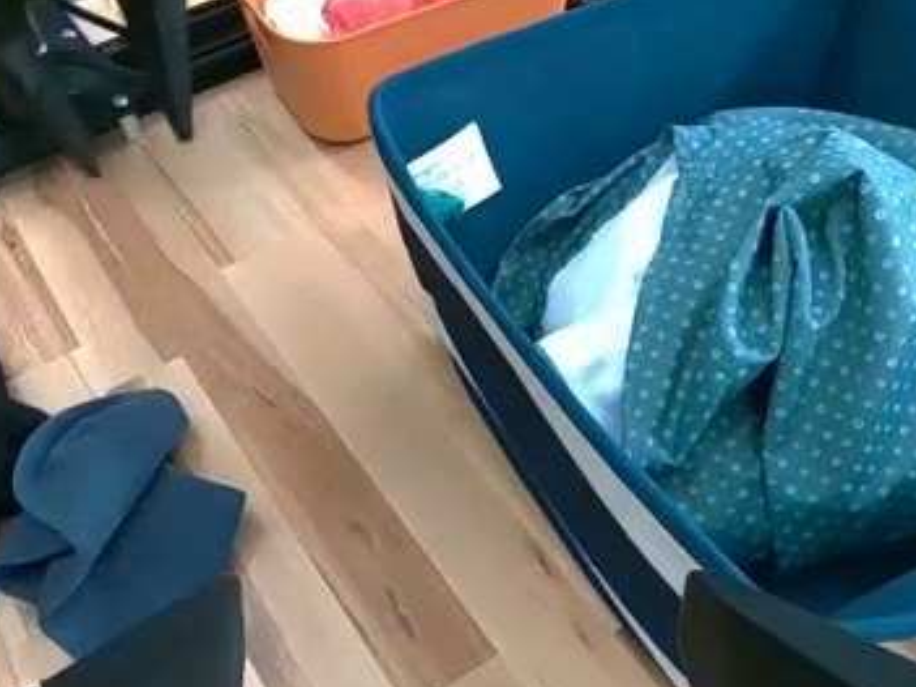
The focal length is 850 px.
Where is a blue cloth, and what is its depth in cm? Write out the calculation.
Pixel: (116, 539)
Edge pixels: (1, 589), (174, 468)
Span in the image = √((174 - 1)² + (589 - 468)²) = 211 px
Actual span ≈ 9.1 cm
Depth = focal length × actual span / span in the image = 850 × 9.1 / 211 = 36.7 cm
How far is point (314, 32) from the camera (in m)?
0.541
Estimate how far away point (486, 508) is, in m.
0.390
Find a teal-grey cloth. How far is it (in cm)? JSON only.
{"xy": [906, 304], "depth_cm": 28.2}
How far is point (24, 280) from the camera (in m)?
0.509
